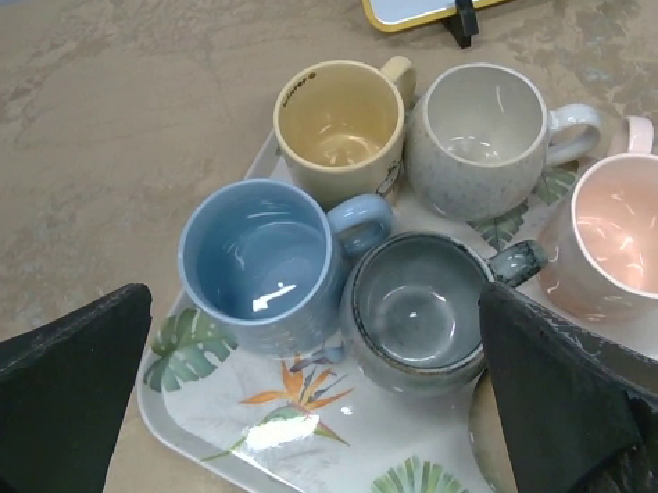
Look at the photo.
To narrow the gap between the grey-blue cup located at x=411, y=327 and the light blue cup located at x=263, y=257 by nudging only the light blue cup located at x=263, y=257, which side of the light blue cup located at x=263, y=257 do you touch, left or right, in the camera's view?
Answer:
left
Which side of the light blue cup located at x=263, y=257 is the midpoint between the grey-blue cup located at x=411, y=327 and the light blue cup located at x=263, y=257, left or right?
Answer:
right
